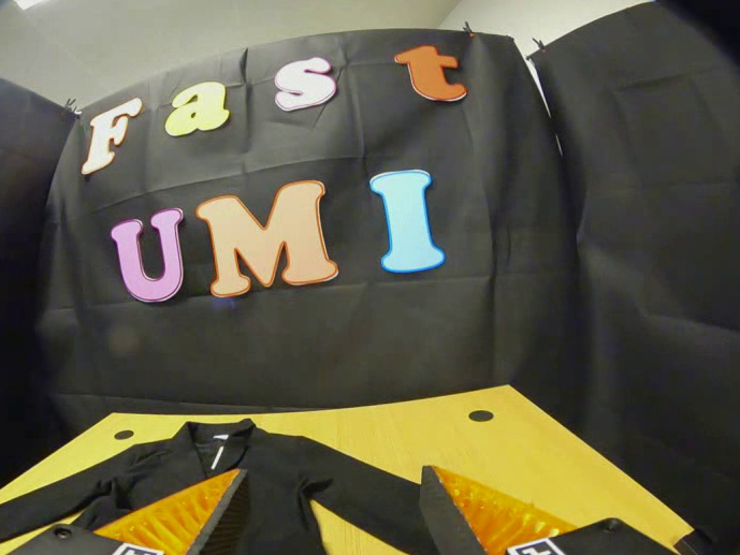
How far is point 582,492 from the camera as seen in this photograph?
1.141 feet

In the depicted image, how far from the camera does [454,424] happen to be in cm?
63.2

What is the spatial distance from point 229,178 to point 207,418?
0.745 m

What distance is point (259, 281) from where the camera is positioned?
916mm

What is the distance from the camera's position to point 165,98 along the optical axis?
952 millimetres

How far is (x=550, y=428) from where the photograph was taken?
557 millimetres

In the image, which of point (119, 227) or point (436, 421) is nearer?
point (436, 421)

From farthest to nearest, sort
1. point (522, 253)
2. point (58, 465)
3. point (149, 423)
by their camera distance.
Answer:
point (522, 253) > point (149, 423) > point (58, 465)

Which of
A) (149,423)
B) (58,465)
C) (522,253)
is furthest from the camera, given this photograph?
(522,253)

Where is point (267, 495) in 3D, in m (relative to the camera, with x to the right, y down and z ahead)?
(-0.141, 0.349, 0.400)

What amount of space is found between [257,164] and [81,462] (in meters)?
0.959

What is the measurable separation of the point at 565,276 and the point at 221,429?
971 millimetres

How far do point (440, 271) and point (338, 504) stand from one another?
0.664m

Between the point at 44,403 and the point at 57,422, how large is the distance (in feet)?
0.379

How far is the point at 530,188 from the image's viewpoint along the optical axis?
91.9 centimetres

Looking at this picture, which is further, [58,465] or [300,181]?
[300,181]

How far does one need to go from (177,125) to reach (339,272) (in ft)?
2.566

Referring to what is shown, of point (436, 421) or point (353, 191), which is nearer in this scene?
point (436, 421)

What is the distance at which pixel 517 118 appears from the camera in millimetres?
936

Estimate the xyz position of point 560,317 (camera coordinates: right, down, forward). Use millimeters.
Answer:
(531, 97, 882)

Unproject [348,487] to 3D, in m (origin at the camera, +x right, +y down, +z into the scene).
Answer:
(-0.023, 0.341, 0.427)

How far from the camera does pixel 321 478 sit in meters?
0.444

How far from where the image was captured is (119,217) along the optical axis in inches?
36.05
